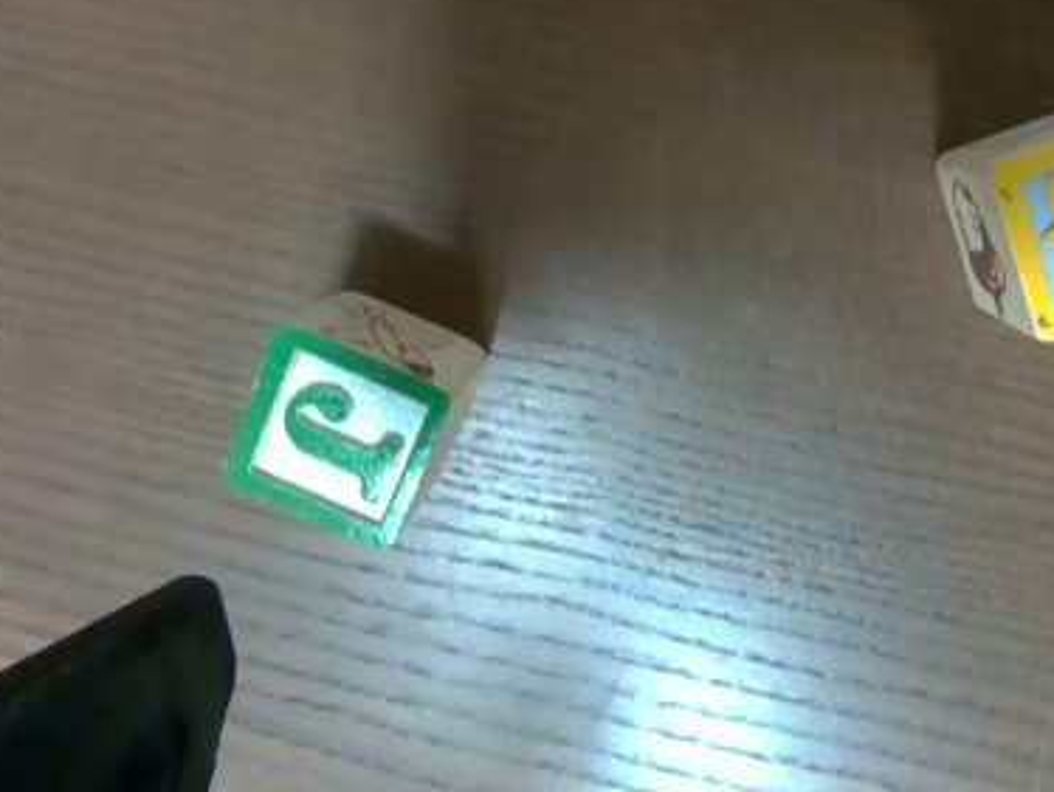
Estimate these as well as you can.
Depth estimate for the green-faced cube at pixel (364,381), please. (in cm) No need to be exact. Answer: About 14 centimetres.
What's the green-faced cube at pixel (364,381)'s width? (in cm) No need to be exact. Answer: About 3 centimetres.
